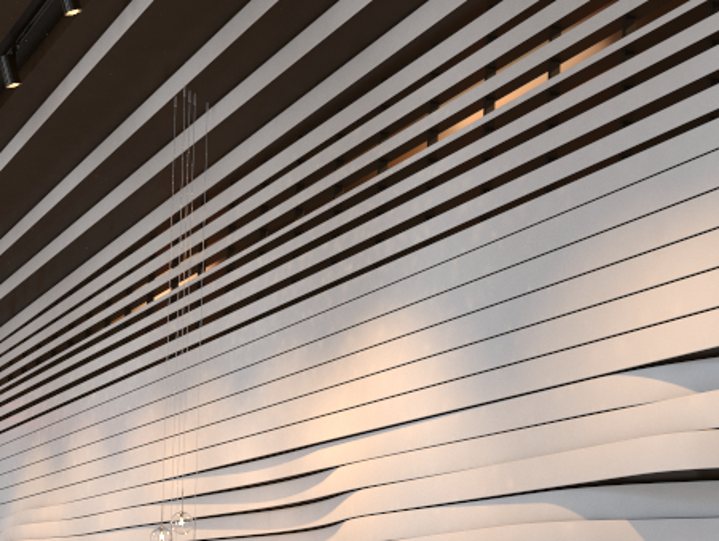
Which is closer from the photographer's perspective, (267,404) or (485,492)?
(485,492)

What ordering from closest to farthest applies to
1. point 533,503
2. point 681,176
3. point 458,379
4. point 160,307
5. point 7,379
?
point 681,176 → point 533,503 → point 458,379 → point 160,307 → point 7,379

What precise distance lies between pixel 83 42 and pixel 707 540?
6.37m

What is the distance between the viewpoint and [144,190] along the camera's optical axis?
1252 centimetres

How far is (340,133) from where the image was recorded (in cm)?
1018

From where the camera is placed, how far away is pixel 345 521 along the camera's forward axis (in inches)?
371

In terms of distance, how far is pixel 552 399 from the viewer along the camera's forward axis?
747cm

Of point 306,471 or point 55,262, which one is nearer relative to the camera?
point 306,471

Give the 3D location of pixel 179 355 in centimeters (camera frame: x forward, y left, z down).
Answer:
(1219, 155, 71)

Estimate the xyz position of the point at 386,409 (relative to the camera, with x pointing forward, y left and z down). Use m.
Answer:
(8.87, -0.17, 0.86)

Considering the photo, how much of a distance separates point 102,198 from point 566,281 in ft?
22.2

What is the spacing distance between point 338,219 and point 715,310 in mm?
3688

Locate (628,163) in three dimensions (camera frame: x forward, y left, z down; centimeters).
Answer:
(727, -129, -49)

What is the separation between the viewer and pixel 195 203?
12.3 metres

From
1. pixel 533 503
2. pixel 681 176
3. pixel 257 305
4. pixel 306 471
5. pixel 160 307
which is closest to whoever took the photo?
pixel 681 176

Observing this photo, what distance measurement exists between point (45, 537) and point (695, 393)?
30.0 feet

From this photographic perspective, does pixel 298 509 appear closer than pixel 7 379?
Yes

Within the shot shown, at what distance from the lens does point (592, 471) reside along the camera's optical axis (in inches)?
274

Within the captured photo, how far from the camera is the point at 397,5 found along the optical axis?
9144 millimetres

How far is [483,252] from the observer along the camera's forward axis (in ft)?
27.0

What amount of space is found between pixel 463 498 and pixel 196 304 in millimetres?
4556

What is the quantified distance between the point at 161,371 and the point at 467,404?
475 cm

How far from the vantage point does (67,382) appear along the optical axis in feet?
47.7
